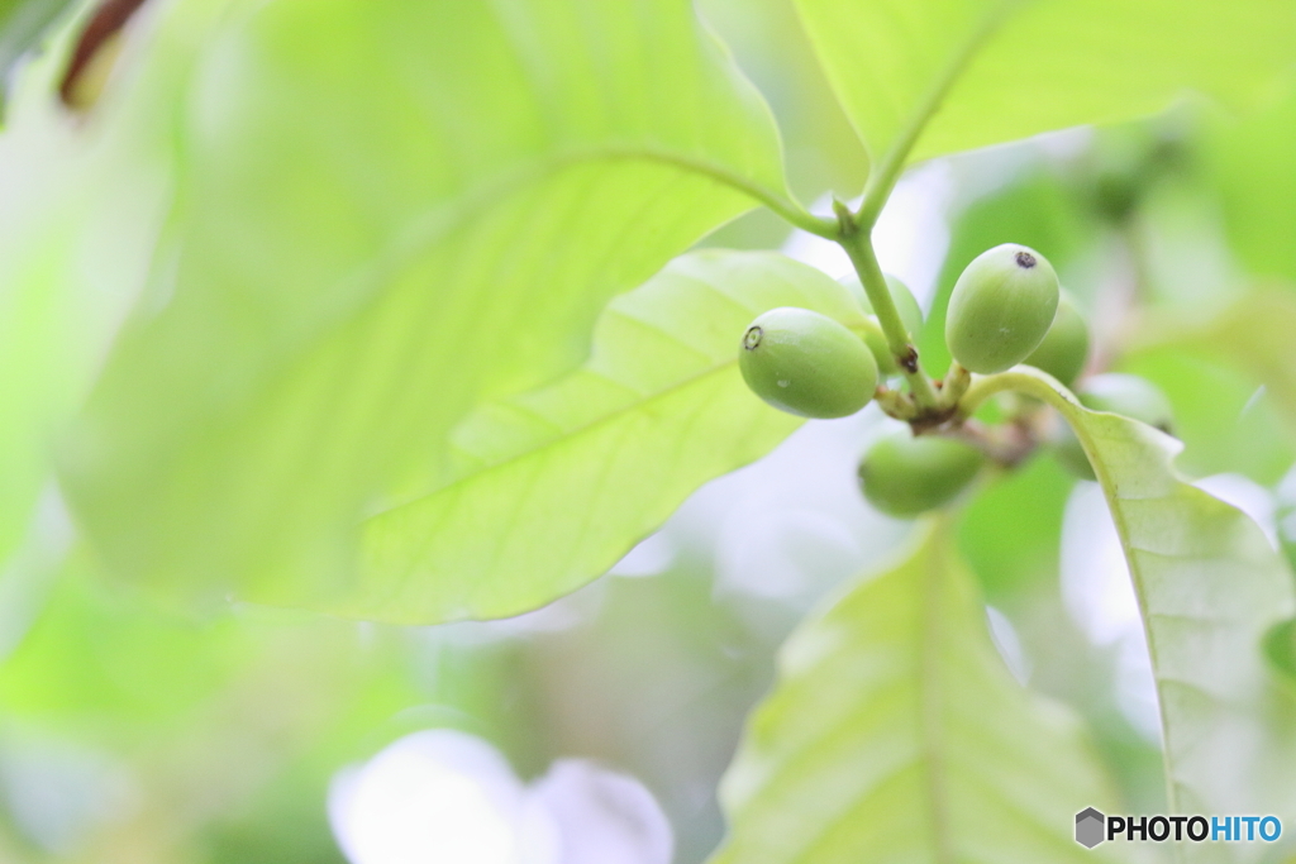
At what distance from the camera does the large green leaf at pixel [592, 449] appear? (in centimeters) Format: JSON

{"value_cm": 19.4}

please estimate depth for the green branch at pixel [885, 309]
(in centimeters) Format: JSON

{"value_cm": 18.2}

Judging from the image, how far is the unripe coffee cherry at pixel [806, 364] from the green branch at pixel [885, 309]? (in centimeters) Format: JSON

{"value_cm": 1.4}

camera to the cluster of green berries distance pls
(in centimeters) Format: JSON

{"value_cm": 17.6}

